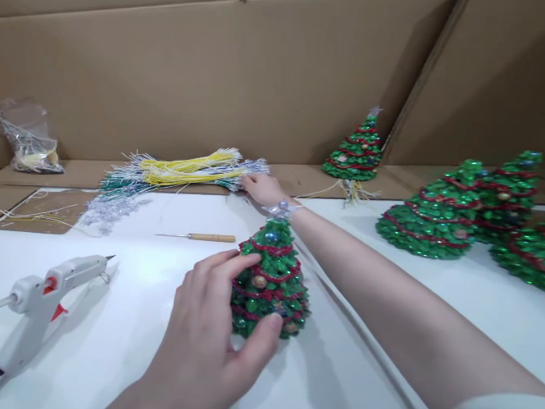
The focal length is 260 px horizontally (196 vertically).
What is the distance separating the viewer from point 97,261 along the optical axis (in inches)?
10.73

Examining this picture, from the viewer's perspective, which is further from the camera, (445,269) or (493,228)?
(493,228)

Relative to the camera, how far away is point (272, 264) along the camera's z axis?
259 mm

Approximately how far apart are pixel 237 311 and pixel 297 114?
50.7 cm

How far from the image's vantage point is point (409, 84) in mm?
602

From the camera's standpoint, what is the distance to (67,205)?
0.402 m

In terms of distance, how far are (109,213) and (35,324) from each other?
0.811ft

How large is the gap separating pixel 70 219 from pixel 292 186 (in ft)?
1.487

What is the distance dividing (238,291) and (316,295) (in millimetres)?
126

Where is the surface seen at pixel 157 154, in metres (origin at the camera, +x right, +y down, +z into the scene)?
(-0.272, -0.159, 0.579)

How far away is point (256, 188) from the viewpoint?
0.460 metres

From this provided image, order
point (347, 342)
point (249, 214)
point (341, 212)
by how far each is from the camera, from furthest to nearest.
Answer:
point (341, 212)
point (249, 214)
point (347, 342)

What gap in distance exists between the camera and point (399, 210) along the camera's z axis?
1.583ft

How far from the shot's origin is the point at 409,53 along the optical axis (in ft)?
1.786

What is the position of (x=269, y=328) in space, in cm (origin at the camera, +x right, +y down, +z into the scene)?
(-0.7, 12.4, 23.9)

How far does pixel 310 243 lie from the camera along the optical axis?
35.0 cm

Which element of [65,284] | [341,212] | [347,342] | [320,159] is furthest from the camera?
[320,159]

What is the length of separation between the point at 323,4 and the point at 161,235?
58.8 cm

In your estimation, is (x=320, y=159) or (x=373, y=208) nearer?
(x=373, y=208)

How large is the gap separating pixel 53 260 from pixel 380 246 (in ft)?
1.574

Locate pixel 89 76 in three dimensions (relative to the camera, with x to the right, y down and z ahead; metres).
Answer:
(-0.380, -0.366, 0.417)

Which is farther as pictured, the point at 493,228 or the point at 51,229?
the point at 493,228

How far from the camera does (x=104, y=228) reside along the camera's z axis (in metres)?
0.381
